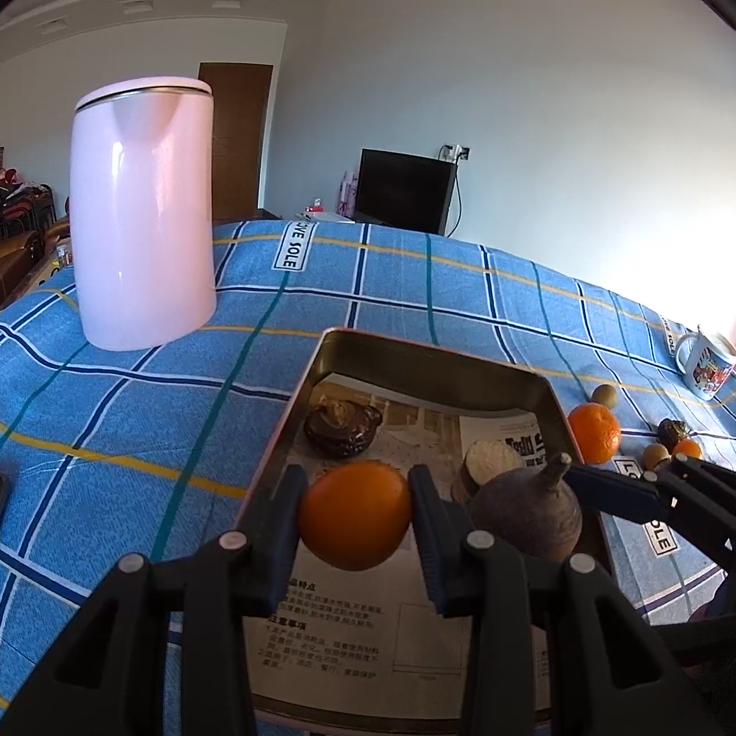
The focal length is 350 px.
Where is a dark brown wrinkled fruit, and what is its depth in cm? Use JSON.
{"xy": [342, 428], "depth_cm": 17.5}
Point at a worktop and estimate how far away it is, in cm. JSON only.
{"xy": [140, 408], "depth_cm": 18.6}
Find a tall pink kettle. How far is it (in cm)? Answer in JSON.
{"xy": [143, 213], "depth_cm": 18.7}
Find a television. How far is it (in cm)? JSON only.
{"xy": [403, 190], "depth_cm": 157.8}
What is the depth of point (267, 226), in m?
0.37
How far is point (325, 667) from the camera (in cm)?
9.9
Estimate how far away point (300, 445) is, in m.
0.18
